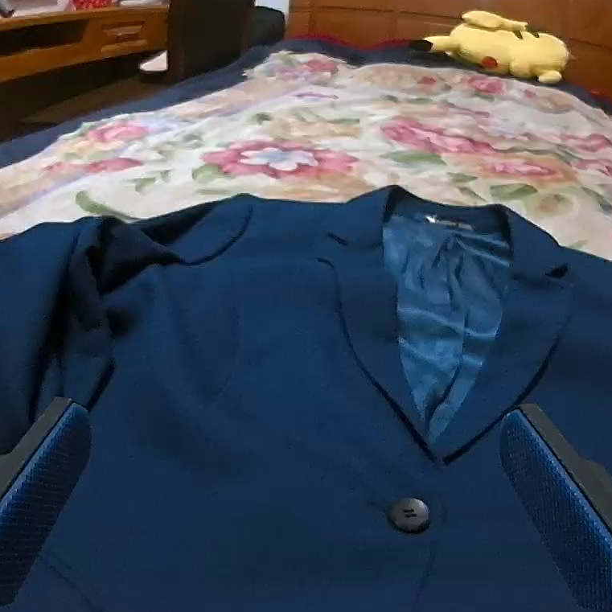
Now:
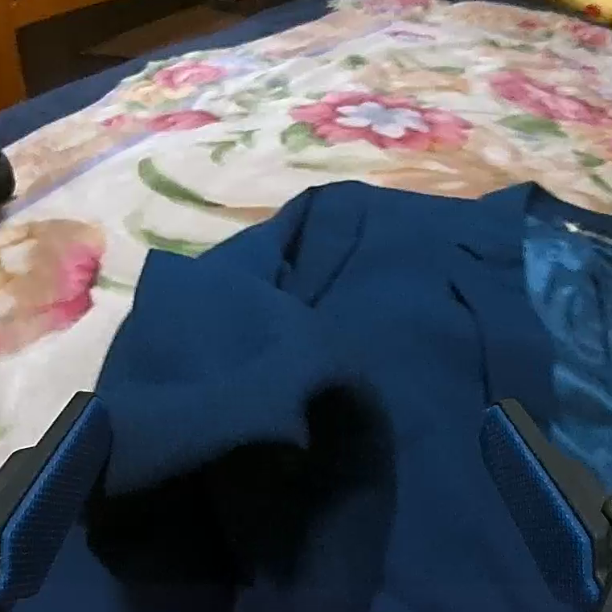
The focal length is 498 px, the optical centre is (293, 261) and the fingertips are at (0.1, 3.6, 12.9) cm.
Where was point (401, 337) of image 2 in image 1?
[271, 280]
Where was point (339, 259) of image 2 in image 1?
[225, 243]
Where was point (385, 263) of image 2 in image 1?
[264, 244]
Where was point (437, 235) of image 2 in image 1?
[310, 228]
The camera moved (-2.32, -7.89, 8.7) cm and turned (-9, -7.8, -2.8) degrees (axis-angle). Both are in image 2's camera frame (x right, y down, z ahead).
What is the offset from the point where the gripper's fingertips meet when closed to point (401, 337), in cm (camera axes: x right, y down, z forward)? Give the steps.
In image 1: (271, 280)
Lens distortion: small
Corrected for the turn = (271, 280) rotated by (9, 7.8, 2.8) degrees = (340, 202)
Shift in y = 202 − 337 = -135 px
Pixels from centre = 202 − 261 = -59 px
Depth = (focal length × move down − pixels from centre × move ahead) ÷ shift = (498 × (-7.89) − (-59) × 8.7) ÷ (-135) = (-3929.22 − (-513.3)) ÷ (-135) = -3415.92 ÷ (-135) = 25.3 cm
Right of the camera ≈ 5.7 cm
Down from the camera ≈ 3.9 cm
Offset = (right, down, depth) − fingertips = (5.7, 3.9, 25.3) − (0.1, 3.6, 12.9) = (5.6, 0.3, 12.4) cm
Between the fingers? no
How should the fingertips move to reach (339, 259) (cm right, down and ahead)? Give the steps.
In image 1: (225, 243)
Lens distortion: small
Corrected for the turn = (225, 243) rotated by (9, 7.8, 2.8) degrees = (296, 162)
Shift in y = 162 − 259 = -97 px
Pixels from centre = 162 − 261 = -99 px
Depth = (focal length × move down − pixels from centre × move ahead) ÷ shift = (498 × (-7.89) − (-99) × 8.7) ÷ (-97) = (-3929.22 − (-861.3)) ÷ (-97) = -3067.92 ÷ (-97) = 31.6 cm
Right of the camera = (x − centre x) × depth ÷ focal length = (339 − 293) × 31.6 ÷ 498 = 2.9 cm
Down from the camera = (y − centre y) × depth ÷ focal length = (259 − 261) × 31.6 ÷ 498 = -0.1 cm
Offset = (right, down, depth) − fingertips = (2.9, -0.1, 31.6) − (0.1, 3.6, 12.9) = (2.8, -3.7, 18.7) cm
Between the fingers? no
